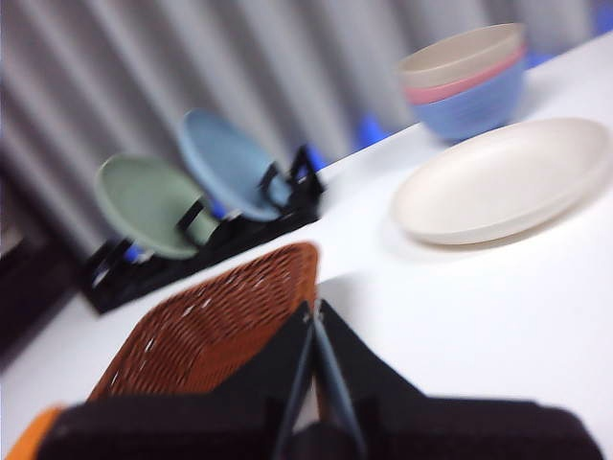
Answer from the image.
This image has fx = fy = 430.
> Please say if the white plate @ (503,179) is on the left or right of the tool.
Right
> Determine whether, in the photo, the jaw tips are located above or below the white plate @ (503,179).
Below
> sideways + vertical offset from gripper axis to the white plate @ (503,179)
Right by 18.9 cm, then down by 3.9 cm
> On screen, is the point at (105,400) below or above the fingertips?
Below
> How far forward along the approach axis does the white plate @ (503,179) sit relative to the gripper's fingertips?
31.8 cm
